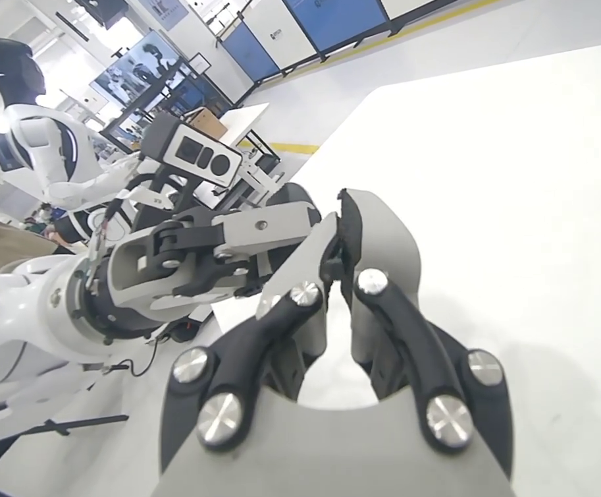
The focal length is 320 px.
Operator: Guess how far the surface at (22, 150) is from the lens.
Robot: 1.39 m
Operator: Between the surface at (38, 446) and the surface at (557, 337), how far is it?
Robot: 3.63 m
Operator: camera to the surface at (424, 214) distance pls
Robot: 0.34 m
Operator: Report the depth value at the surface at (475, 16).
Robot: 1.70 m
Operator: How far is the surface at (422, 37) from me, looking through this camera?
Robot: 2.04 m
Operator: How far away does the surface at (557, 337) sit from the point where this was shot?
Robot: 0.19 m
